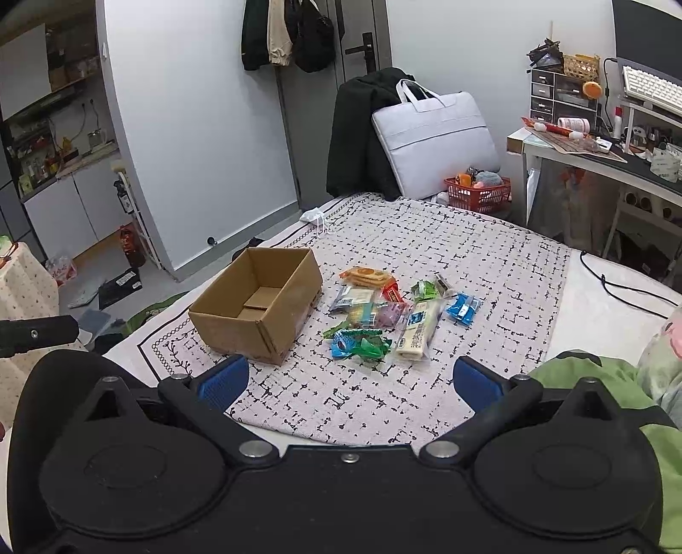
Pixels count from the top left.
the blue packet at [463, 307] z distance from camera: 19 in
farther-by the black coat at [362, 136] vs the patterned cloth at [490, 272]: 10 in
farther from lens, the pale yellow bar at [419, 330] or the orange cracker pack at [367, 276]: The orange cracker pack
